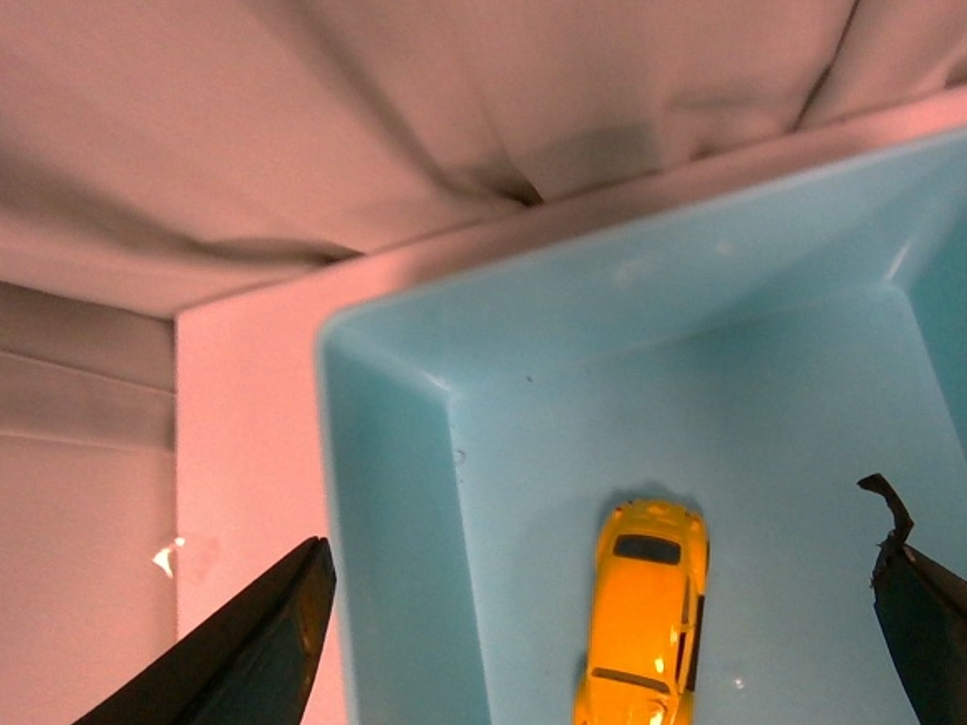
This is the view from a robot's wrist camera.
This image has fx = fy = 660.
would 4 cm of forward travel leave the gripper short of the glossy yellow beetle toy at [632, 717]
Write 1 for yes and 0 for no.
1
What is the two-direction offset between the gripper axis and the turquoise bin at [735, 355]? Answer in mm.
82 mm to the right; 59 mm down.
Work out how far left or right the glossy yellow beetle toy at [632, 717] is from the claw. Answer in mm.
28 mm to the right.
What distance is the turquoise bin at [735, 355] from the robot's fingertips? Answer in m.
Around 0.211 m.
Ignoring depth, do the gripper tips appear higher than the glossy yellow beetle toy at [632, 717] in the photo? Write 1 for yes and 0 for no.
1.
